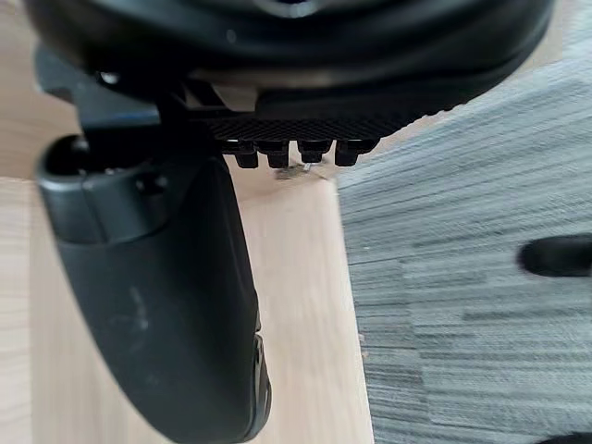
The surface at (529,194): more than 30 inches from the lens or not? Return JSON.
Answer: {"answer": false}
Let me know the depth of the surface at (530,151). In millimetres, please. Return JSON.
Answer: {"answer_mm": 492}
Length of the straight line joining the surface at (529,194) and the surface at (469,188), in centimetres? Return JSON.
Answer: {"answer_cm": 9.3}
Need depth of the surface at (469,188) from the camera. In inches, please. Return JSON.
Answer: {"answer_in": 21.1}
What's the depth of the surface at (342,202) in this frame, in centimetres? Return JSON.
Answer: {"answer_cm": 66.0}
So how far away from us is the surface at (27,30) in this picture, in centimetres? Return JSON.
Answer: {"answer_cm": 20.4}
